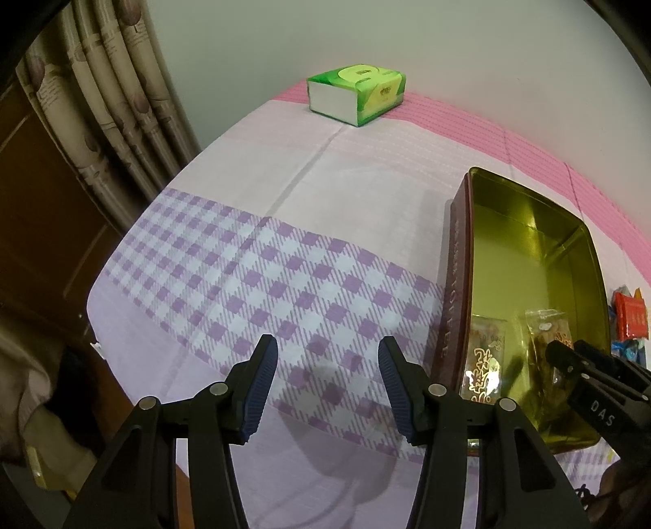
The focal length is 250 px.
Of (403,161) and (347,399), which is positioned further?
(403,161)

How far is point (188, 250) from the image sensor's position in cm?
21.9

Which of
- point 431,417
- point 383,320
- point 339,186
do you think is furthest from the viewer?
point 339,186

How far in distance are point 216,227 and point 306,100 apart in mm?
291

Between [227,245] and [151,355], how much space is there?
0.12 meters

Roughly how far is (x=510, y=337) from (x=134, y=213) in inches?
40.19

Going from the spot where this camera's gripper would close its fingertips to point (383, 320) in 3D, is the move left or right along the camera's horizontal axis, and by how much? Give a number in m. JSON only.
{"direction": "right", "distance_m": 0.042}

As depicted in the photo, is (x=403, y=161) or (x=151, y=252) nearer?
(x=151, y=252)

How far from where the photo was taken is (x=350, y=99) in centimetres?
27.2

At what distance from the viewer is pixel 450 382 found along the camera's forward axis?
0.393 ft

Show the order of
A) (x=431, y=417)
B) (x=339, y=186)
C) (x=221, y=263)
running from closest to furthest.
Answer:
1. (x=431, y=417)
2. (x=221, y=263)
3. (x=339, y=186)

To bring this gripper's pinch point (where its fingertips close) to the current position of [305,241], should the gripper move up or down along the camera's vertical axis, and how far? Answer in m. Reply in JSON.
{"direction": "up", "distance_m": 0.064}

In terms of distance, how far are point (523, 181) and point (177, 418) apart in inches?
16.60

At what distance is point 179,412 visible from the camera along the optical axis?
0.07m

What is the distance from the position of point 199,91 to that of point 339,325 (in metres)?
0.83

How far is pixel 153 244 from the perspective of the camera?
22.6cm

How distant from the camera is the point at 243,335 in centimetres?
17.9

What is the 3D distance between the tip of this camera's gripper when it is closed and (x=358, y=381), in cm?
5.3

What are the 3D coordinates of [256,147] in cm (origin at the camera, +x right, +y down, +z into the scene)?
(-9.2, -16.8, 29.0)

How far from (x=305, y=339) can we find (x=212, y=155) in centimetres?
28.0

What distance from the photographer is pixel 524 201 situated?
192 millimetres

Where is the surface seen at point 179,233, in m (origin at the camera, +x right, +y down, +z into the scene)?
(-0.155, -0.044, 0.230)

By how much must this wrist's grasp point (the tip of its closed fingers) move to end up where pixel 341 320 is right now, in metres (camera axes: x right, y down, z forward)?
(0.011, -0.002, 0.049)

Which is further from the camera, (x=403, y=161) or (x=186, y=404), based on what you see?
(x=403, y=161)

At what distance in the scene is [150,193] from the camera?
26.94 inches

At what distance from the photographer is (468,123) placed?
320 mm

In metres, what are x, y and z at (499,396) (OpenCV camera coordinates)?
(0.135, 0.094, 0.144)
